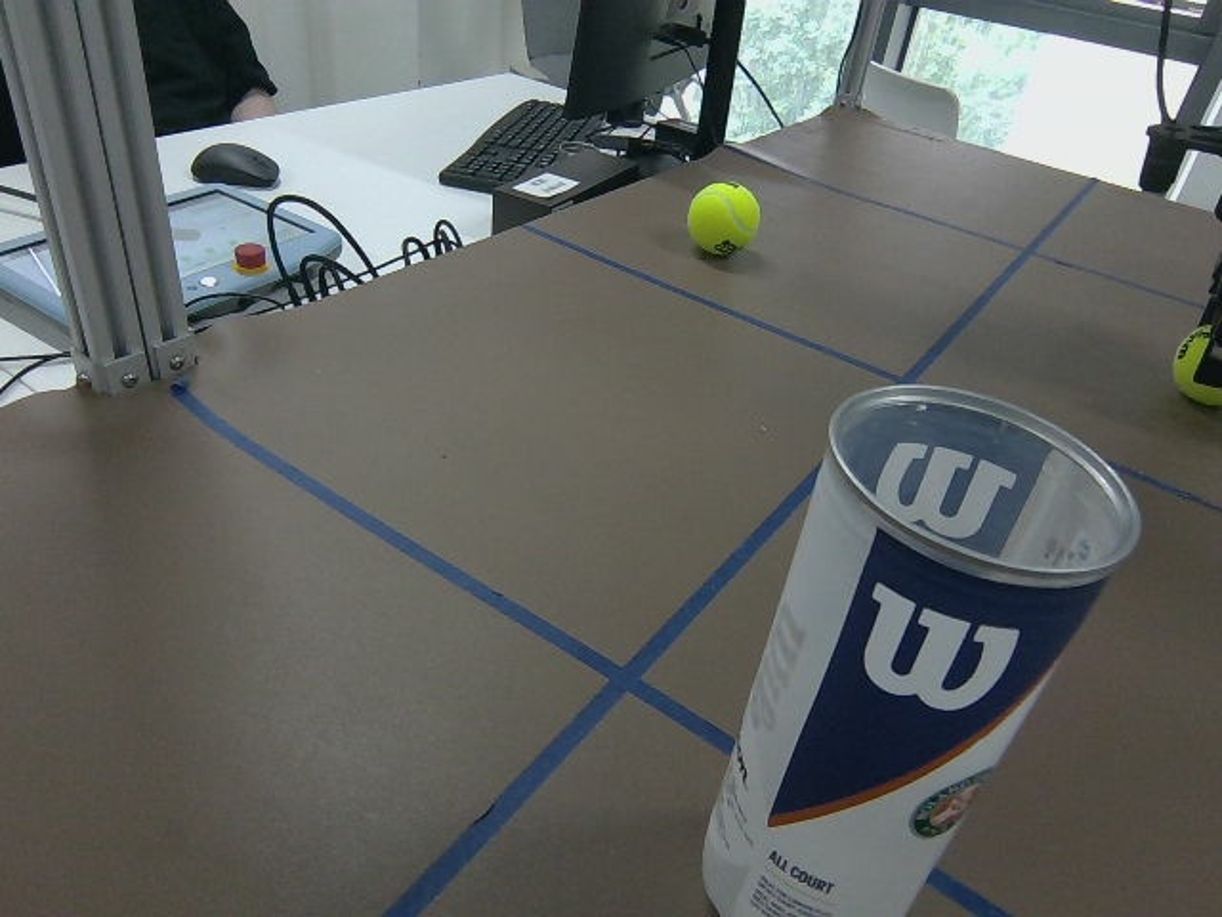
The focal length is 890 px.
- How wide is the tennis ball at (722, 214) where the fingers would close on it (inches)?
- Just about 2.6 inches.
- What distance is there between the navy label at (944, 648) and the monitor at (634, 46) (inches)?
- Roughly 42.7 inches in a straight line.
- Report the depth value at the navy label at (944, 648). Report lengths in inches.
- I'd estimate 8.4 inches.
